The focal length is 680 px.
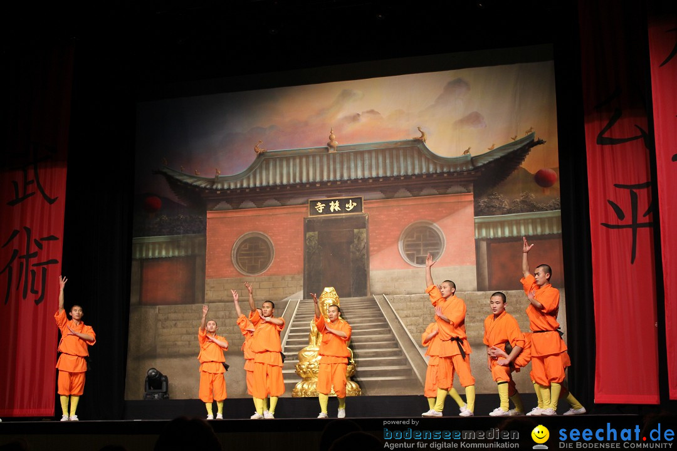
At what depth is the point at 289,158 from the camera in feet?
27.8

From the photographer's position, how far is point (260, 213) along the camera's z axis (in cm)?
845

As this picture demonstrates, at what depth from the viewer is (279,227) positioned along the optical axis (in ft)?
27.5

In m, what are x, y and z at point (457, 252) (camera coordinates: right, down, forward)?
(1.37, 0.30, 7.79)

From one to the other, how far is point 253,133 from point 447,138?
8.02ft

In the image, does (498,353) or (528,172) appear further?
(528,172)

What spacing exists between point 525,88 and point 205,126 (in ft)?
13.0

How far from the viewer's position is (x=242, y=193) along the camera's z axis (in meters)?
8.53

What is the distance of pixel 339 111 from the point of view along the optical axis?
27.6ft

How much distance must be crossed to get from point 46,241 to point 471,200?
4.91m

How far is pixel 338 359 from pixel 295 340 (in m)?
1.34

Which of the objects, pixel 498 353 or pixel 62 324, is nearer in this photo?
pixel 498 353

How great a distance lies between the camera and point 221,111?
871cm

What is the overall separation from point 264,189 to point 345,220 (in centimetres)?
111

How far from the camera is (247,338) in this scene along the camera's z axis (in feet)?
24.2

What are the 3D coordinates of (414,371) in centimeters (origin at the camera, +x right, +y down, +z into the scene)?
(85, 163, 763)

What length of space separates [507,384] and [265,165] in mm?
4032

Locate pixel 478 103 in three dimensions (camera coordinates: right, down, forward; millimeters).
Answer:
(1628, -1424, 7910)

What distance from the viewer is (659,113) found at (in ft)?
19.7

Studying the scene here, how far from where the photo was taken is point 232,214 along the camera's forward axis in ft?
27.9

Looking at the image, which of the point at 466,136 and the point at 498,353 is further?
the point at 466,136
